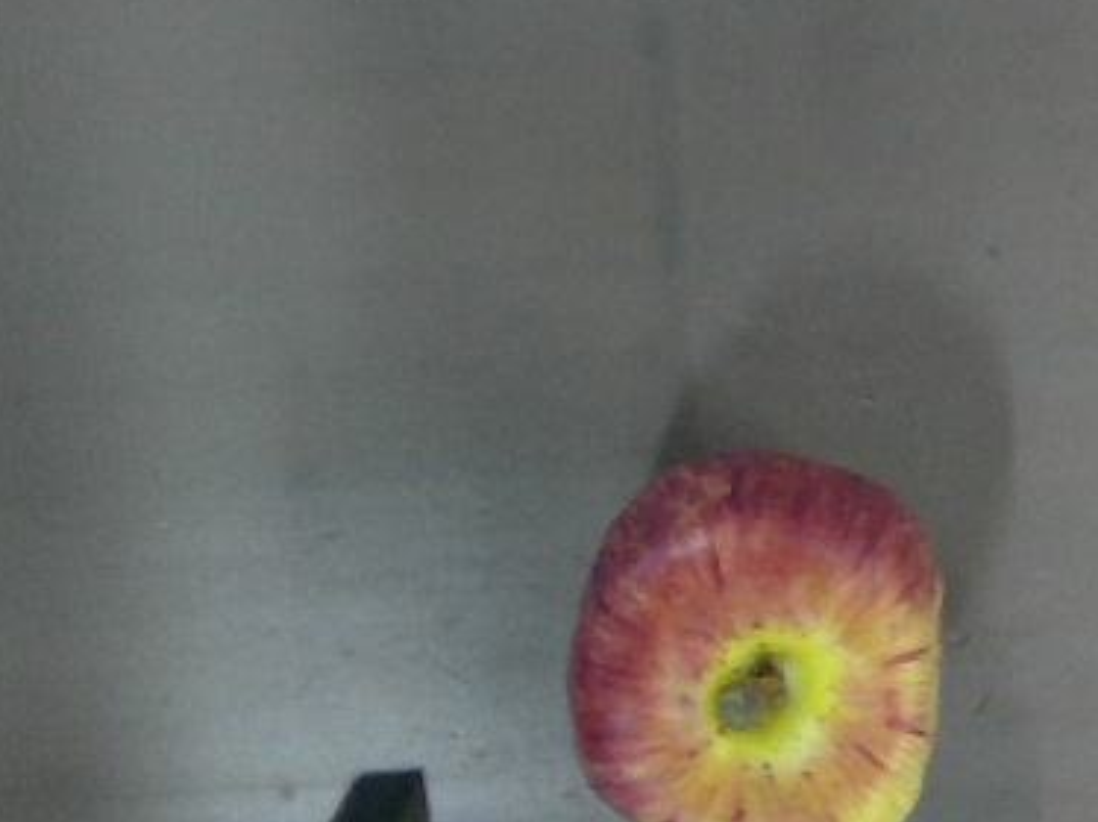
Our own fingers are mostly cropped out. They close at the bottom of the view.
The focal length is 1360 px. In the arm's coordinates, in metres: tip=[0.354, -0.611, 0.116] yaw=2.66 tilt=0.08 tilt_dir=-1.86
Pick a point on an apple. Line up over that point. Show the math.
Apple: at (753, 673)
Where the gripper would land: (822, 671)
Gap right in the image ~ -0.011 m
Gap up in the image ~ -0.002 m
Image right, in the arm's axes = (cos(yaw), sin(yaw)) = (cos(2.66), sin(2.66)) = (-0.886, 0.463)
Image up, in the arm's axes = (-sin(yaw), cos(yaw)) = (-0.463, -0.886)
Move = gap right * image right + gap up * image up = -0.011 * (-0.886, 0.463) + (-0.002) * (-0.463, -0.886) = (0.011, -0.003) m
Goal = tip + move = (0.354, -0.611) + (0.011, -0.003) = (0.365, -0.614) m
Distance to move = sqrt(0.011**2 + (-0.003)**2) = 0.011 m
Already lined up (within 0.02 m)? 0.011 < 0.02, so yes
